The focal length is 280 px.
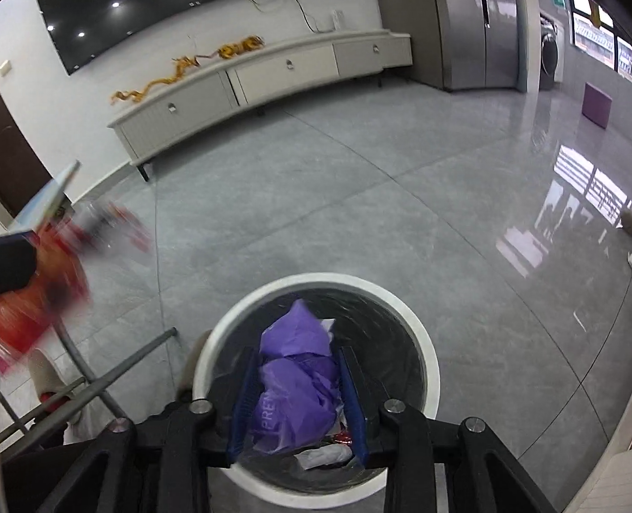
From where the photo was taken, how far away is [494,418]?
1.219ft

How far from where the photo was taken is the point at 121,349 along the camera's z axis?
598 mm

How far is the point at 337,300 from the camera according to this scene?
323 millimetres

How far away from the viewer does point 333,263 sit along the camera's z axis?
0.667 metres

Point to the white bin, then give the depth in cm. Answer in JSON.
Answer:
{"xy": [429, 368], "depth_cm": 22.9}

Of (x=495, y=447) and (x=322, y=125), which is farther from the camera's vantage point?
(x=322, y=125)

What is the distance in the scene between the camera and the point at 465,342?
484mm

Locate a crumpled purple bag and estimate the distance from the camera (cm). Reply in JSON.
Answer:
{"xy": [297, 377], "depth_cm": 9.5}

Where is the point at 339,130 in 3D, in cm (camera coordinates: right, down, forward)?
(10.9, -56.7, 114.4)

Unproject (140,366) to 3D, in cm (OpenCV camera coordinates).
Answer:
(-44.7, 27.2, 55.8)

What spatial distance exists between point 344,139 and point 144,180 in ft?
3.523

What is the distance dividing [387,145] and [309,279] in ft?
2.874

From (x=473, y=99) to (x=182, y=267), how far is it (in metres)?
1.826

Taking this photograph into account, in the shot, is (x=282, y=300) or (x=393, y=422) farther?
(x=282, y=300)

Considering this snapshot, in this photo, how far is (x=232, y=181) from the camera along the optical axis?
101.3 centimetres

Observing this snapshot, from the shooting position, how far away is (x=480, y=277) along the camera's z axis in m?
0.572

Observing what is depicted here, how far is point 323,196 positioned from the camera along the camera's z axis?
2.768ft

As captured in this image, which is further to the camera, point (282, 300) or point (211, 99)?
point (211, 99)
